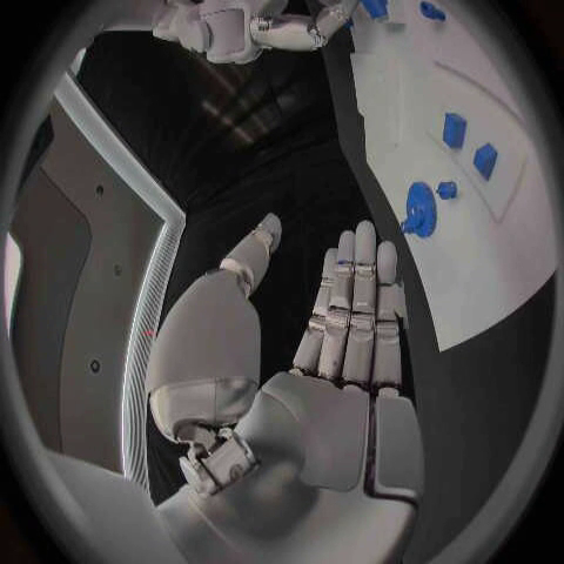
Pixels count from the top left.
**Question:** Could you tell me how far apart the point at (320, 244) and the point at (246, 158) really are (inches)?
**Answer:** 31.0 inches.

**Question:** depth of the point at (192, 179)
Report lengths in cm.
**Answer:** 108.8 centimetres.

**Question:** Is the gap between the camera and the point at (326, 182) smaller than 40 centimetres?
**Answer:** No.

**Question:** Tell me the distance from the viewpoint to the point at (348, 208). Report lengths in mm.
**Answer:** 671 millimetres.

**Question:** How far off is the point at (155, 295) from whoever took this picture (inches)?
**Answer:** 44.1 inches.

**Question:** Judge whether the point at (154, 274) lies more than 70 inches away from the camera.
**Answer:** No.

